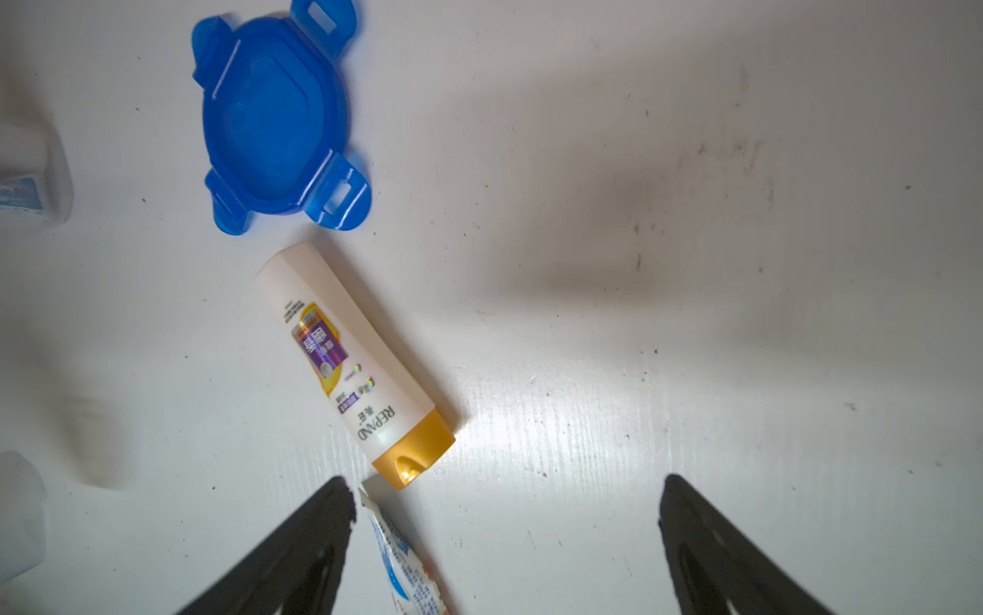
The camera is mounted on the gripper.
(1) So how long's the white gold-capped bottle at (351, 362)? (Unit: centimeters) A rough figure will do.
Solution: I'd say 12 centimeters.
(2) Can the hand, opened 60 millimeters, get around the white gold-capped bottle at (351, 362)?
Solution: yes
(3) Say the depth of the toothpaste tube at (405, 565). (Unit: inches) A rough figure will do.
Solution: It's about 7 inches away.
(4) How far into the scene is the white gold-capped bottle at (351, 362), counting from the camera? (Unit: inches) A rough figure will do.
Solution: Roughly 6 inches from the viewpoint.
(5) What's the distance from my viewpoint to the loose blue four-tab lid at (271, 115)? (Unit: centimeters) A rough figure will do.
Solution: The loose blue four-tab lid at (271, 115) sits about 17 centimeters away.
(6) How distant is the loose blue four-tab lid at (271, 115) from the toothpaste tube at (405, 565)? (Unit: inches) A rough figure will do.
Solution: About 9 inches, straight-line.
